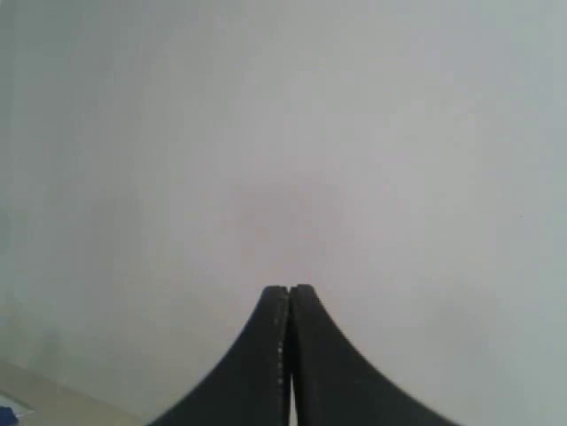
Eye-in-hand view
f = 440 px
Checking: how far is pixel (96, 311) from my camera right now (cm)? Approx. 63.6 centimeters.
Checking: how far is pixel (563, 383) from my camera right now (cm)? Approx. 40.1 centimeters.
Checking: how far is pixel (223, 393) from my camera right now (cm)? Approx. 7.0 centimeters.
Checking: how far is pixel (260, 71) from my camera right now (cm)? Approx. 51.7 centimeters.
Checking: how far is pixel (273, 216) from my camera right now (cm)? Approx. 51.7 centimeters.
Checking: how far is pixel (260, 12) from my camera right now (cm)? Approx. 51.4 centimeters.
